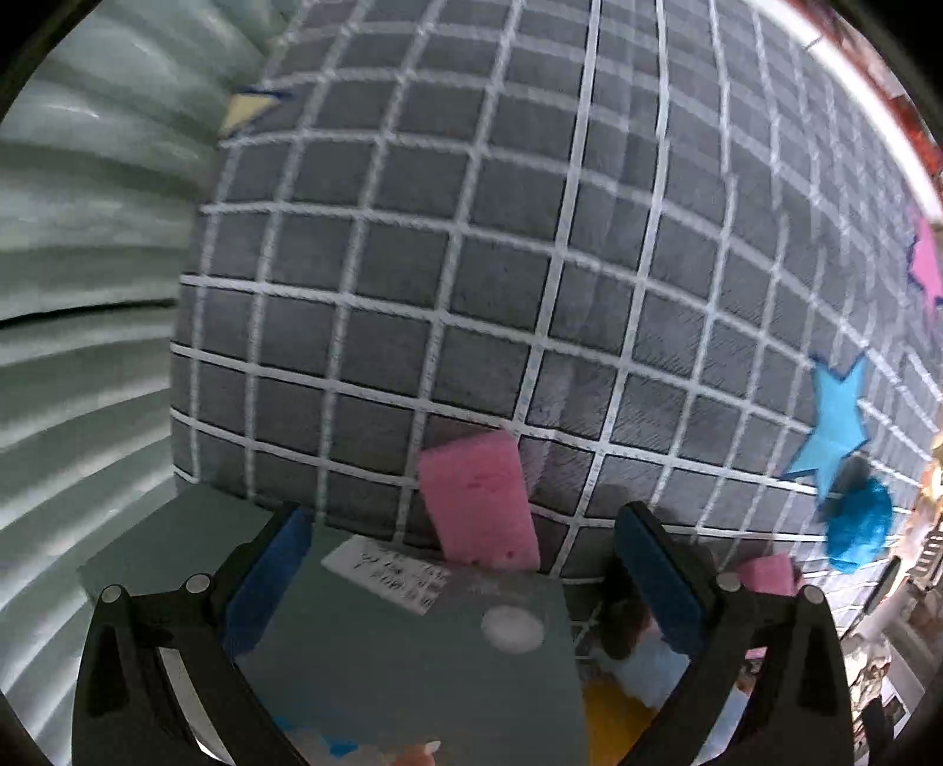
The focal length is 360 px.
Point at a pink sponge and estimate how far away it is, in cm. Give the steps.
Pixel: (479, 499)
Edges: (431, 518), (527, 497)
Size in pixels = √((527 − 431)² + (518 − 497)²) = 98 px
True size ≈ 4.9 cm
Depth = focal length × true size ÷ size in pixels = 360 × 4.9 ÷ 98 = 18.0 cm
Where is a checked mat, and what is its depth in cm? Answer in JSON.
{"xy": [472, 266], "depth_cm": 15.6}
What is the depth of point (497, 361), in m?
0.165
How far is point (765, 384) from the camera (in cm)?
16.5
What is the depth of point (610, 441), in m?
0.172
